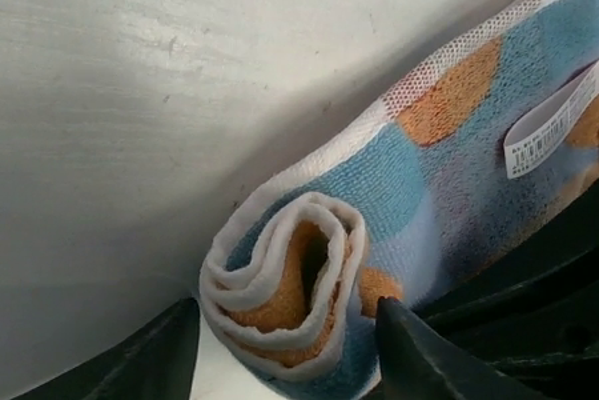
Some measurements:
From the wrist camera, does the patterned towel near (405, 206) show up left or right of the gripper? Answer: Right.
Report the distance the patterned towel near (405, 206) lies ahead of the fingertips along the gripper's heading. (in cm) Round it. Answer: 2 cm.
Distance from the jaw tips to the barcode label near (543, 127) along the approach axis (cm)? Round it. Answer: 6 cm.
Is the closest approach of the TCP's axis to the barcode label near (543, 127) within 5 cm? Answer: No.
